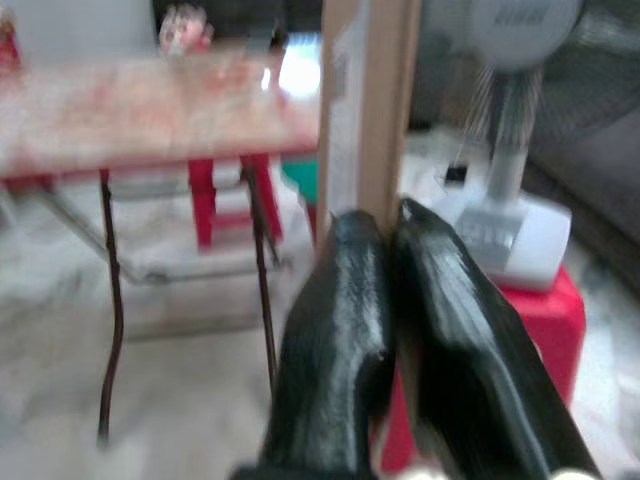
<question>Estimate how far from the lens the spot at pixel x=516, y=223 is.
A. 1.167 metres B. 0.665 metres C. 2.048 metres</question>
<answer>B. 0.665 metres</answer>
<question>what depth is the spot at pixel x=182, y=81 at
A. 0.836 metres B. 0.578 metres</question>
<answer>A. 0.836 metres</answer>
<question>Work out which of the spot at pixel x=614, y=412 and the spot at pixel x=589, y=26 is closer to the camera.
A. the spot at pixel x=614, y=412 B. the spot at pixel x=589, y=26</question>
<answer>B. the spot at pixel x=589, y=26</answer>
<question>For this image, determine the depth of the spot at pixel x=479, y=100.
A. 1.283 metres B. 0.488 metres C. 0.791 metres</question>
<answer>B. 0.488 metres</answer>
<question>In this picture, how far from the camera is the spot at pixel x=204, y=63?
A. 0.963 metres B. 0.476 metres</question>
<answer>A. 0.963 metres</answer>
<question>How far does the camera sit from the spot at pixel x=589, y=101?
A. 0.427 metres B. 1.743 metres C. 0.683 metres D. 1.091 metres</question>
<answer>A. 0.427 metres</answer>
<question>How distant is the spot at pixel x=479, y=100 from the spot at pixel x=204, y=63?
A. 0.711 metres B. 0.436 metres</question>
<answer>A. 0.711 metres</answer>
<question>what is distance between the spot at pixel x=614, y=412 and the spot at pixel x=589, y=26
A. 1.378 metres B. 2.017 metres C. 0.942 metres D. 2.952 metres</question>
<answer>C. 0.942 metres</answer>
